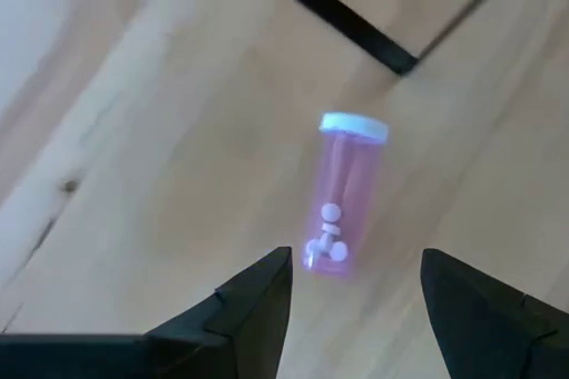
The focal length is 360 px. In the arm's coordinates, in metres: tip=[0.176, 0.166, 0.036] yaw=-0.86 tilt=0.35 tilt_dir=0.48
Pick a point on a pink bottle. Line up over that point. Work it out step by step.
Pink bottle: at (344, 191)
Spot straight below the gripper: (344, 245)
Offset right in the image ~ 0.001 m
Offset up in the image ~ 0.024 m
Image right, in the arm's axes = (cos(yaw), sin(yaw)) = (cos(-0.86), sin(-0.86)) = (0.652, -0.758)
Image up, in the arm's axes = (-sin(yaw), cos(yaw)) = (0.758, 0.652)
Move = offset right * image right + offset up * image up = 0.001 * (0.652, -0.758) + 0.024 * (0.758, 0.652) = (0.019, 0.015) m
Goal = tip + move = (0.176, 0.166) + (0.019, 0.015) = (0.195, 0.181) m
Distance to move = sqrt(0.019**2 + 0.015**2) = 0.024 m
Lined up before the move (within 0.02 m)? 0.024 >= 0.02, so no
